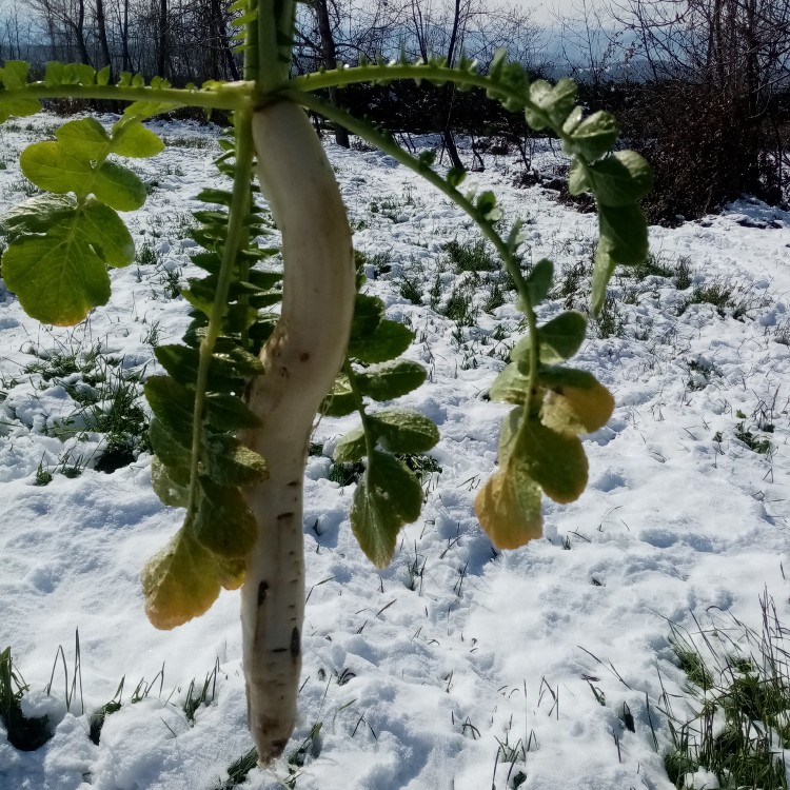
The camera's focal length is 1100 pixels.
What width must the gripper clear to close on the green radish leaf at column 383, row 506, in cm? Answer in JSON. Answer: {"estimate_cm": 3.9}
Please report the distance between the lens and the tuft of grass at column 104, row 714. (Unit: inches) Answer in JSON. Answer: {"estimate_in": 46.2}
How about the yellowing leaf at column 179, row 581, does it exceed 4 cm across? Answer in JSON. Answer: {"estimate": true}
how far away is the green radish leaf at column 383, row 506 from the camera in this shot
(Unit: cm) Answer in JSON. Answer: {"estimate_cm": 65.1}
